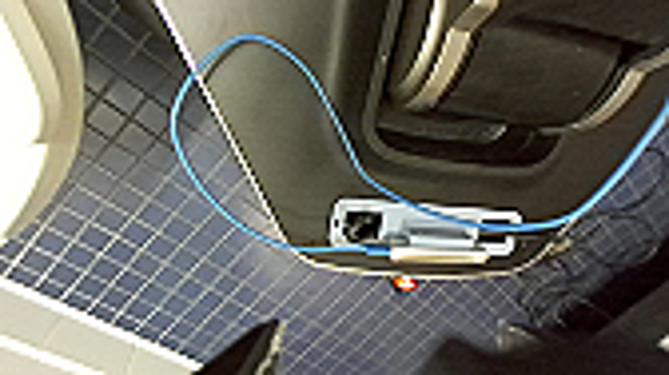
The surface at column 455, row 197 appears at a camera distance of 374 millimeters.
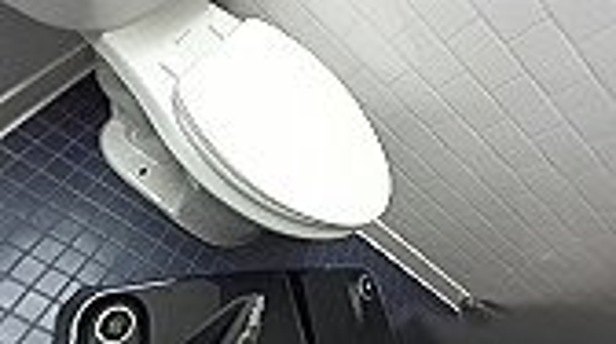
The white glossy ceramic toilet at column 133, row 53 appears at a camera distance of 508 millimeters.
